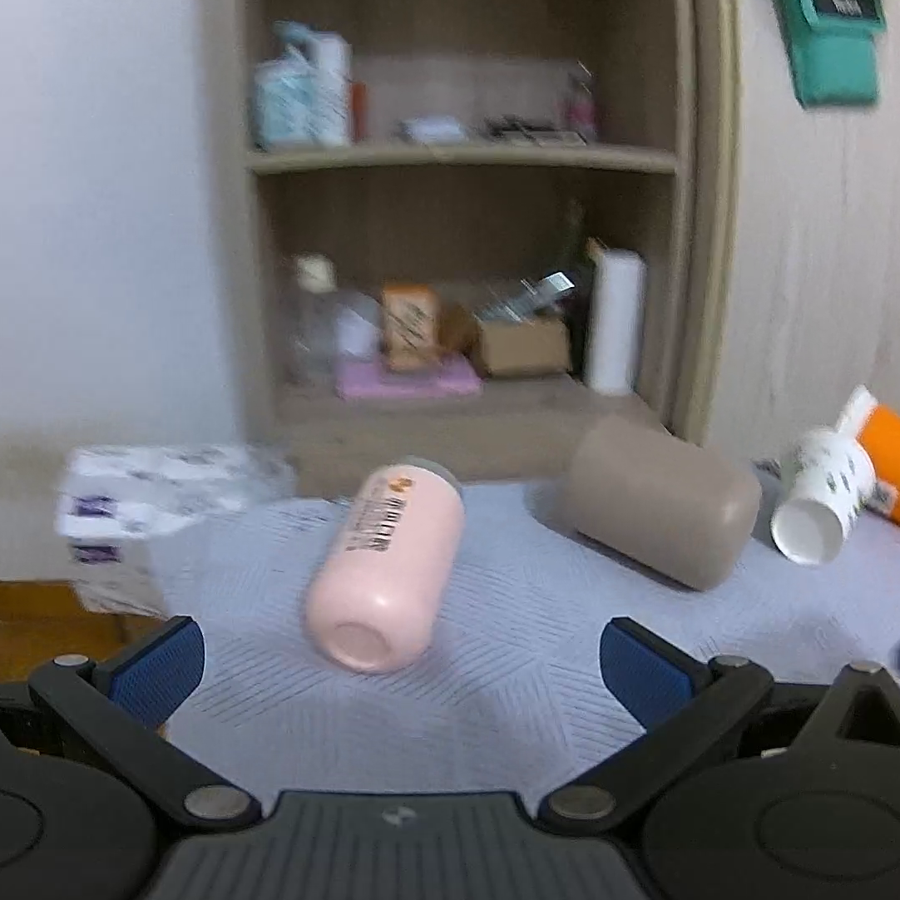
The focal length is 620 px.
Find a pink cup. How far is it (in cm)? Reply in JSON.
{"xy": [383, 576], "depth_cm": 27.1}
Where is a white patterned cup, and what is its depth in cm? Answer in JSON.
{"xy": [821, 504], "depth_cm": 31.6}
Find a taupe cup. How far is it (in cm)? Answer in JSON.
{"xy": [657, 501], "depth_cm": 31.6}
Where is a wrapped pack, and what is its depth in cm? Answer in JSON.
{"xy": [138, 504], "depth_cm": 81.0}
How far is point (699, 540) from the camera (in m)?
0.302
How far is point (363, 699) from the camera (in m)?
0.277
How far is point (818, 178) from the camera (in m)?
0.513
